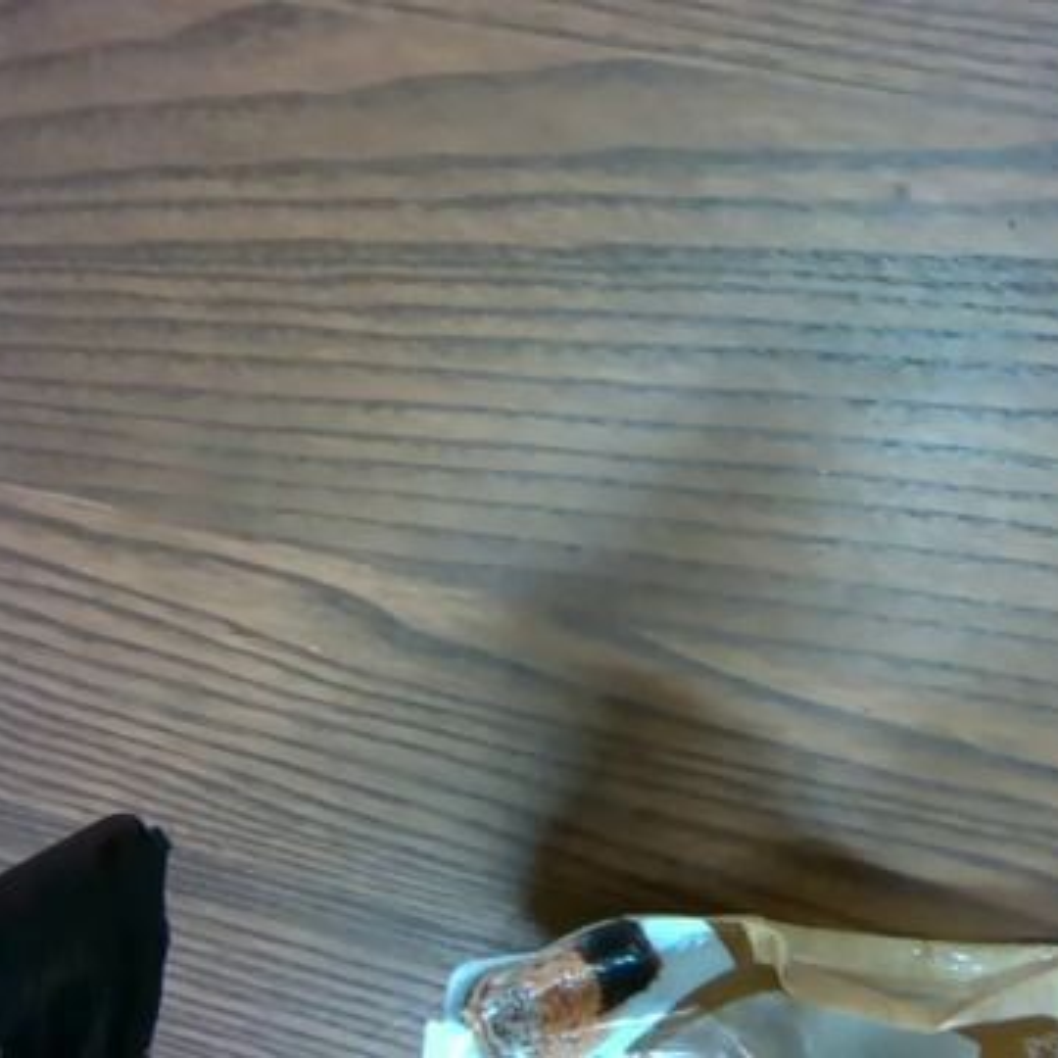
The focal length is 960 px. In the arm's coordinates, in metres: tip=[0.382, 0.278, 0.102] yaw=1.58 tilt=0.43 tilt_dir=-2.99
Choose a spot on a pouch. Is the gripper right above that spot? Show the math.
Pouch: pixel (971, 985)
Spot straight below the gripper: (704, 687)
Error right in the picture: about 0.055 m
Error up in the picture: about -0.062 m
Picture right, in the arm's axes = (cos(yaw), sin(yaw)) = (cos(1.58), sin(1.58)) = (-0.009, 1.000)
Picture up, in the arm's axes = (-sin(yaw), cos(yaw)) = (-1.000, -0.009)
Move = error right * picture right + error up * picture up = 0.055 * (-0.009, 1.000) + (-0.062) * (-1.000, -0.009) = (0.062, 0.056) m
New position = tip + move = (0.382, 0.278) + (0.062, 0.056) = (0.444, 0.334) m
Length of the move = sqrt(0.062^2 + 0.056^2) = 0.084 m
Lined up (within 0.02 m)? 0.084 >= 0.02, so no
